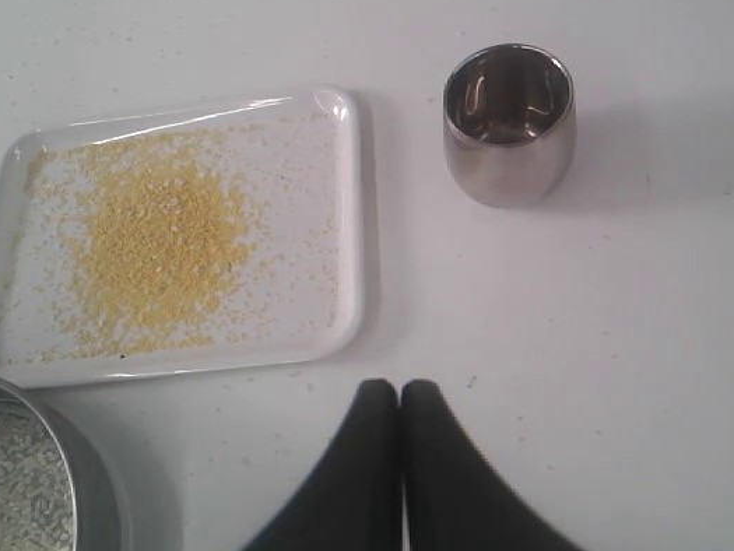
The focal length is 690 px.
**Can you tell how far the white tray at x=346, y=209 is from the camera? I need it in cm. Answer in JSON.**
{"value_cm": 44.8}

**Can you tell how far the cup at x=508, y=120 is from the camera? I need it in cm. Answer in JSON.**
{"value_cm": 42.4}

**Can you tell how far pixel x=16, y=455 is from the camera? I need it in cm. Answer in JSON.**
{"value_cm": 41.9}

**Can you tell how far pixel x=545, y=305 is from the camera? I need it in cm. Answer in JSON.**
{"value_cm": 39.5}

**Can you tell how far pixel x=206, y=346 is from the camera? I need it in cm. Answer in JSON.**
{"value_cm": 42.7}

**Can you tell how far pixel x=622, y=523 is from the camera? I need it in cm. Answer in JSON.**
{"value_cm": 34.0}

